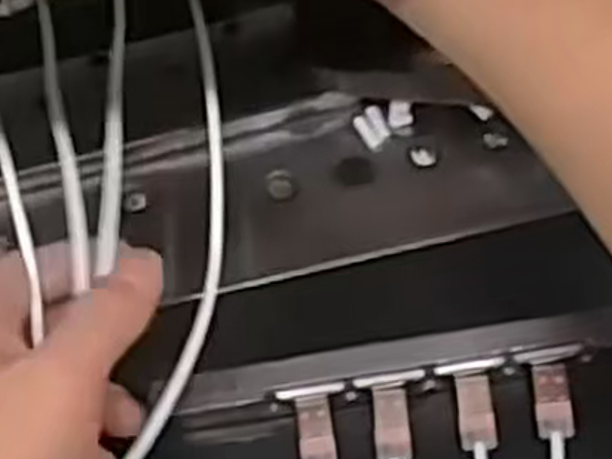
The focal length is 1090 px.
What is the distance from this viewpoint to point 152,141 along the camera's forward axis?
18.08 inches

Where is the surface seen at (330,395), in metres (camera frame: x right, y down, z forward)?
(0.009, 0.060, 0.391)

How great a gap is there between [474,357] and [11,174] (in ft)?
0.578

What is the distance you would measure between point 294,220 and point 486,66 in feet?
0.407

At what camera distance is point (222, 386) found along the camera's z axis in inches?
15.17

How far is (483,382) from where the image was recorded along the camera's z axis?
0.387 m

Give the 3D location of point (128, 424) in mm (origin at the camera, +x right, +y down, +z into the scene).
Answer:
(-59, 65, 361)

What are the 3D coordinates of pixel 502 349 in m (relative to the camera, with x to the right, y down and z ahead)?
(0.071, 0.043, 0.390)

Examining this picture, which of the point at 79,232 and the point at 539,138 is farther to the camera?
the point at 79,232

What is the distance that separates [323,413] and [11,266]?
0.390 ft

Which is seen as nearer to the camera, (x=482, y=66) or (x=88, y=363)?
(x=88, y=363)

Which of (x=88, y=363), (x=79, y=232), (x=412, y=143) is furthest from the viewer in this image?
(x=412, y=143)

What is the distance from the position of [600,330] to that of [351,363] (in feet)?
0.298

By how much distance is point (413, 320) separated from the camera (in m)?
0.534

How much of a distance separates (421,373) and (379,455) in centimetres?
3.3

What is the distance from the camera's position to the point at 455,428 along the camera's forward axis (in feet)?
1.249

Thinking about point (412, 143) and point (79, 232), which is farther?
point (412, 143)

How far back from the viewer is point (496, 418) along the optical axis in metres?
0.380

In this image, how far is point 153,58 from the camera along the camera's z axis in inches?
17.73

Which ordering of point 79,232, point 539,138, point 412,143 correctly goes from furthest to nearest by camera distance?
1. point 412,143
2. point 79,232
3. point 539,138

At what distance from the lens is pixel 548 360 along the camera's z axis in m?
0.388

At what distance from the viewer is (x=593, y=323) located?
39.3 cm

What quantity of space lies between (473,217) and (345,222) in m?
0.052
